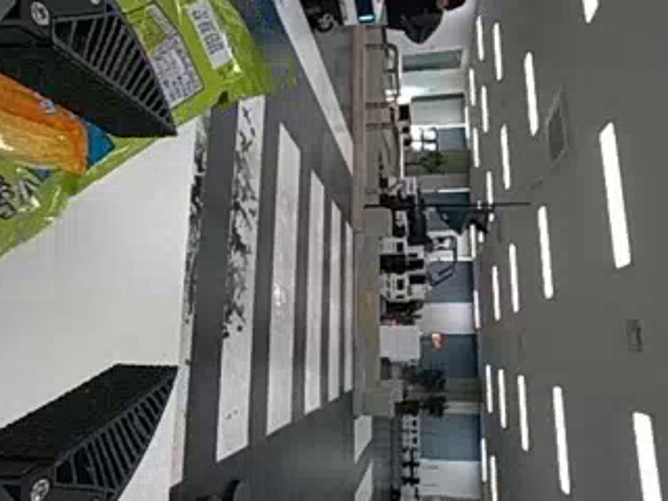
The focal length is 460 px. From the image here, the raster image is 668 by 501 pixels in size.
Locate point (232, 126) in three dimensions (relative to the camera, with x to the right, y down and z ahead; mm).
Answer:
(-582, -715, 2605)

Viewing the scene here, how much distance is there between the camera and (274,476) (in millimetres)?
3133

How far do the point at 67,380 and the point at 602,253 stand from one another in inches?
186.40

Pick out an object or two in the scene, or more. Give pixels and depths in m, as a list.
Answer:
- bag (34,126): 0.378 m

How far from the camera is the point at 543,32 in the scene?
5997mm

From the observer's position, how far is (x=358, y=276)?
6.885m

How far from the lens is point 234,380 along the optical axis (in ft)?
8.317

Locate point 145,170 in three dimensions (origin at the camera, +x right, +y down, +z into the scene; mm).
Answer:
(-220, -94, 529)

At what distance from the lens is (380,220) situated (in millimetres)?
6937

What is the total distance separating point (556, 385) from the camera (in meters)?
5.877

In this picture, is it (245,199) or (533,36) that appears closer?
(245,199)

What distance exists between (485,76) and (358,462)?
29.649ft

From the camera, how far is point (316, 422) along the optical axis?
429.3cm

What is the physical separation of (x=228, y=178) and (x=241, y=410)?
132.4 centimetres

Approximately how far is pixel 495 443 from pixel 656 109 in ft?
31.104

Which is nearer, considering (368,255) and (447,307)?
(368,255)

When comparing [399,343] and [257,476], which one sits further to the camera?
[399,343]

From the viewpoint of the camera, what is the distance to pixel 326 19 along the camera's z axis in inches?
176.19
